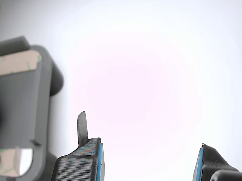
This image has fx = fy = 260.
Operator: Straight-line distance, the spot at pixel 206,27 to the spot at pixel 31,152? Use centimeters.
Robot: 28.2
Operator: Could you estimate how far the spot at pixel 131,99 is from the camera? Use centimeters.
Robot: 31.4
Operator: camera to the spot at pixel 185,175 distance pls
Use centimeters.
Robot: 26.6
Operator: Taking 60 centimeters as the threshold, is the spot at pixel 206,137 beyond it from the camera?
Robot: no
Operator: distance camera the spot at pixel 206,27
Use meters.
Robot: 0.346
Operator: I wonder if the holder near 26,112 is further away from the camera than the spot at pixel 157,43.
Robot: no
